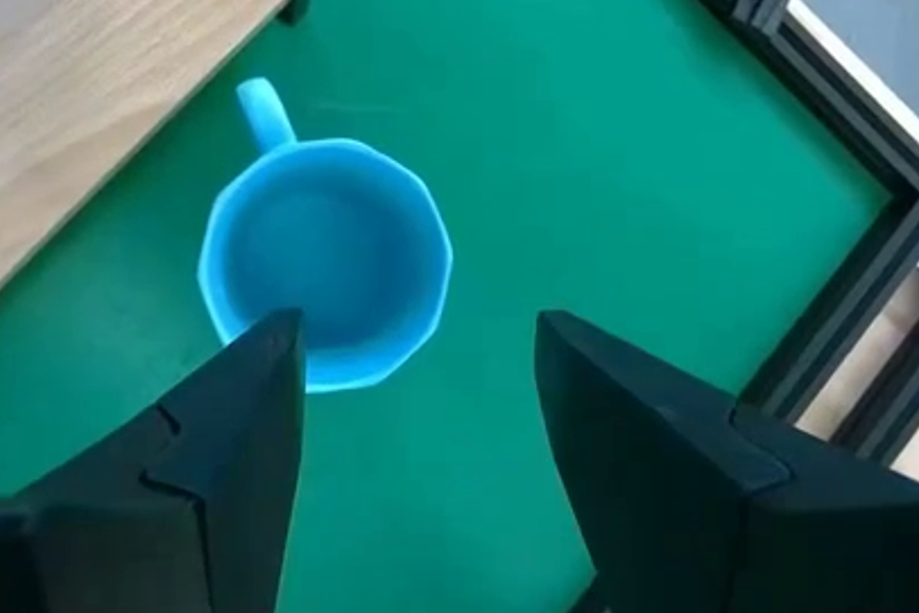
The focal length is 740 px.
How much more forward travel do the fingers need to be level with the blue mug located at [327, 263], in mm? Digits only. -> 223
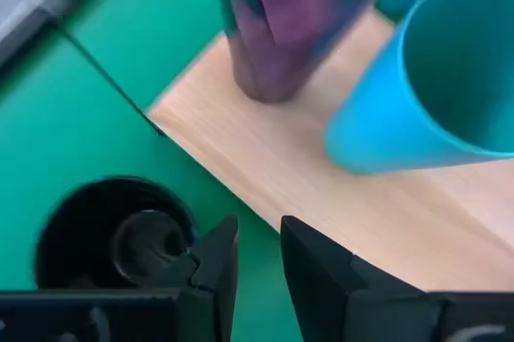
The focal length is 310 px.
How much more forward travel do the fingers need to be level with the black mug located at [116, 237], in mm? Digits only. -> 142
